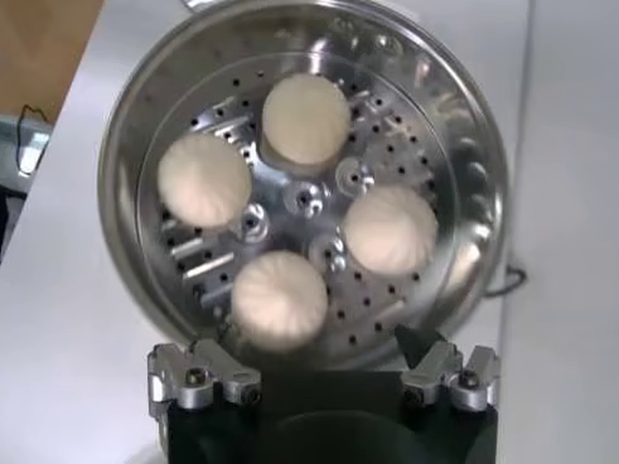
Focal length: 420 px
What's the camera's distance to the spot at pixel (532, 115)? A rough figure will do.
0.58m from the camera.
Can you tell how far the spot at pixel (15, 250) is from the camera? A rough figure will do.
The spot at pixel (15, 250) sits about 0.46m away.
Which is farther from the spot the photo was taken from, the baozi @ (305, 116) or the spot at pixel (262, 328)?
The baozi @ (305, 116) is more distant.
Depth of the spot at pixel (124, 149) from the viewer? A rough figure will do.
It's roughly 0.30m from the lens.
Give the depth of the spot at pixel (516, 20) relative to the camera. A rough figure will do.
About 0.62m.
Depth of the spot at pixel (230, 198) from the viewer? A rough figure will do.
The camera is 0.32m from the spot at pixel (230, 198).
